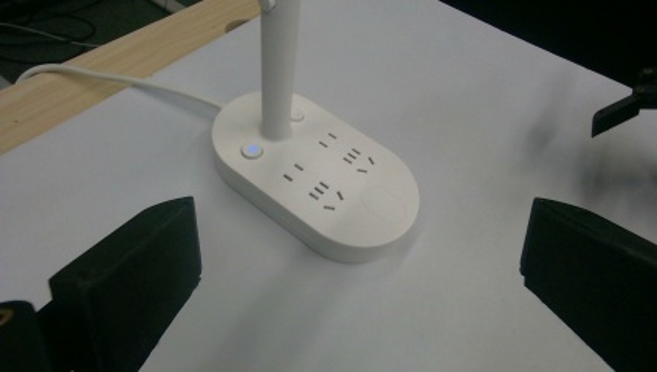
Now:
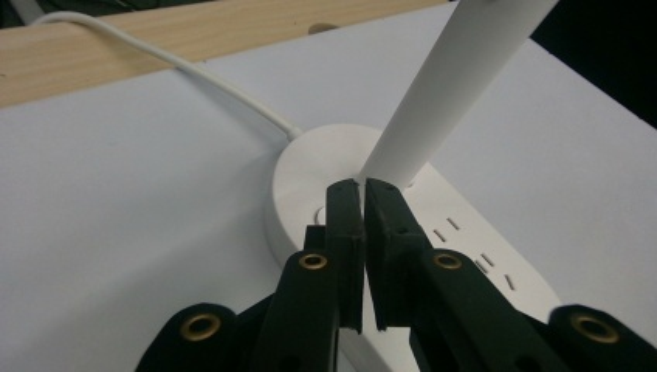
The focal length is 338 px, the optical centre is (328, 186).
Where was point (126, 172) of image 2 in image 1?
[121, 158]
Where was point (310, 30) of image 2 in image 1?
[226, 28]
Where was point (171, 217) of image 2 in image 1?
[157, 177]
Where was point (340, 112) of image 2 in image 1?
[256, 86]
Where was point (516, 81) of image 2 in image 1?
[395, 26]
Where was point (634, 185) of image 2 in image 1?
[490, 82]
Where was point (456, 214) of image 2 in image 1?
[334, 129]
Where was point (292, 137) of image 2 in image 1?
[219, 110]
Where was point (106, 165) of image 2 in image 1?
[107, 157]
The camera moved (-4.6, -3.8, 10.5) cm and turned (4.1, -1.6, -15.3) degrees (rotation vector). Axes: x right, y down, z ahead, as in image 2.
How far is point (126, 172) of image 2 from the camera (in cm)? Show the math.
In image 1: (121, 158)
Lens distortion: small
Without the rotation = (121, 158) rotated by (-4.1, 1.6, 15.3) degrees = (147, 131)
Shift in y = 131 - 172 = -41 px
Pixels from centre = 131 - 186 = -55 px
Depth = (focal length × move down - pixels from centre × move ahead) / shift = (338 × (-3.8) - (-55) × 10.5) / (-41) = (-1284.4 - (-577.5)) / (-41) = -706.9 / (-41) = 17.2 cm
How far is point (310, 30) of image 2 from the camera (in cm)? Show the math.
In image 1: (226, 28)
Lens distortion: small
Without the rotation = (226, 28) rotated by (-4.1, 1.6, 15.3) degrees = (279, 38)
Shift in x = 279 - 310 = -31 px
Pixels from centre = 279 - 328 = -49 px
Depth = (focal length × move right - pixels from centre × move ahead) / shift = (338 × (-4.6) - (-49) × 10.5) / (-31) = (-1554.8 - (-514.5)) / (-31) = -1040.3 / (-31) = 33.6 cm
